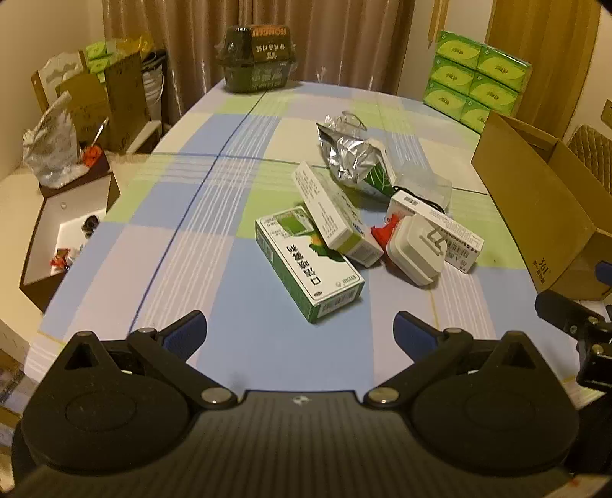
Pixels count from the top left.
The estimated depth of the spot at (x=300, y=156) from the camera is 44 cm.
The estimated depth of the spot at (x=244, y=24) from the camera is 111 cm.
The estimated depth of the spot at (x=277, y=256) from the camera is 27 cm.
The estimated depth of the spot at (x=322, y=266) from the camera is 26 cm.
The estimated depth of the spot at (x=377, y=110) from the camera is 62 cm.
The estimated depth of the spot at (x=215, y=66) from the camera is 129 cm.
